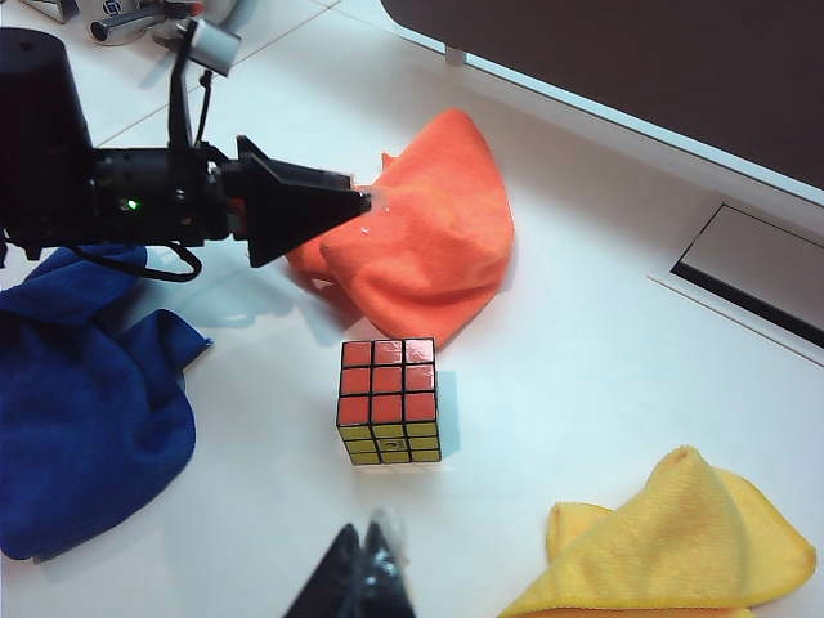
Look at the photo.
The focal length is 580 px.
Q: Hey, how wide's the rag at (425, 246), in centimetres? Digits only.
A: 13.3
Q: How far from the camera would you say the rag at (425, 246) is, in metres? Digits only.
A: 0.424
